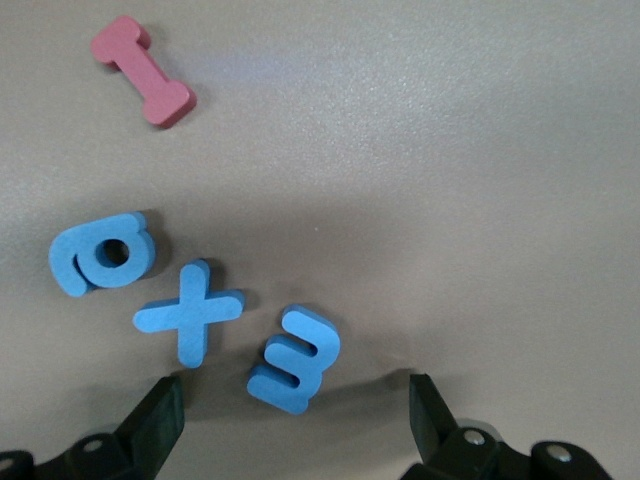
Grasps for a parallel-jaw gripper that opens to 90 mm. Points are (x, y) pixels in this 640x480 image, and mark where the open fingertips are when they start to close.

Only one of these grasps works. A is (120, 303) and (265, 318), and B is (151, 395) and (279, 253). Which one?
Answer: B

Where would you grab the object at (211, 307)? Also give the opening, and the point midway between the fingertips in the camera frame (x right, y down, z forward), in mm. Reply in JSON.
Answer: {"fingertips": [[183, 234], [203, 383]], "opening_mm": 57, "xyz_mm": [-47, 25, 140]}

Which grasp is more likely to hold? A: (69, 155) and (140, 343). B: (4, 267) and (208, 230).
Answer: B

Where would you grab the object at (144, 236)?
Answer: [[54, 336], [165, 160]]

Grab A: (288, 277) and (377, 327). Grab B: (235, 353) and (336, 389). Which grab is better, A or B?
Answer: B

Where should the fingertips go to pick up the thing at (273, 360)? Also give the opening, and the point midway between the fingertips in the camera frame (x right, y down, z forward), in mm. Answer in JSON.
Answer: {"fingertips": [[233, 439], [365, 270]], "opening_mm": 84, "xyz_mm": [-9, 44, 145]}

